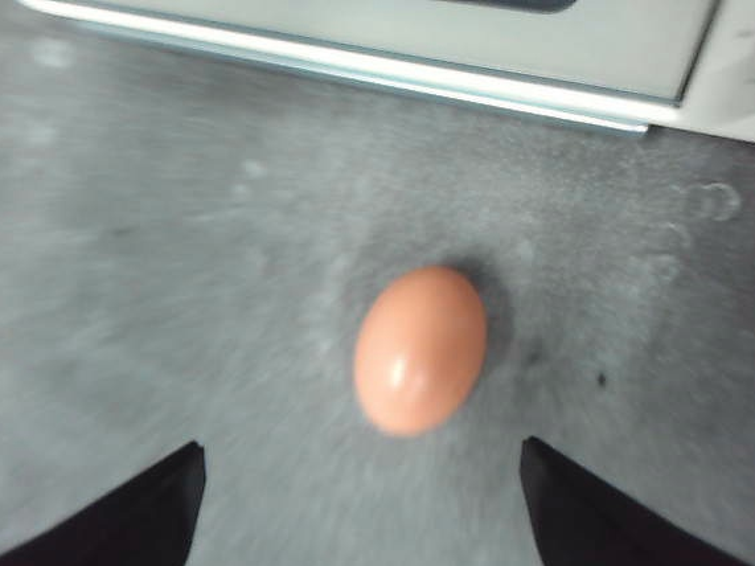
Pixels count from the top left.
- how far left-right is the egg at 421,349 relative to the hand
Use mm.
- 18 mm right
- If the hand keeps moving straight where it points, how far until the fingertips are level with the egg at 421,349?
[A] 71 mm
[B] 44 mm
[C] 114 mm
[D] 182 mm
- A
